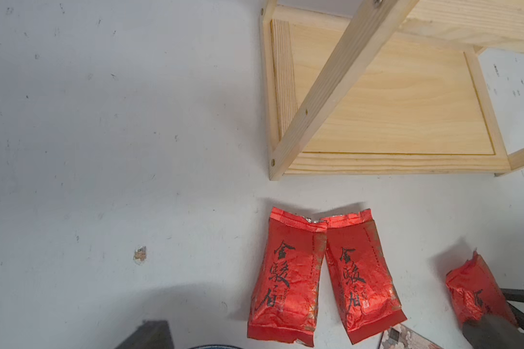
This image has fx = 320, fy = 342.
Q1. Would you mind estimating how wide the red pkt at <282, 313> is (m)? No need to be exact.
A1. 0.05m

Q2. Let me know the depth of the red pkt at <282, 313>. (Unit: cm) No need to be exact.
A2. 26cm

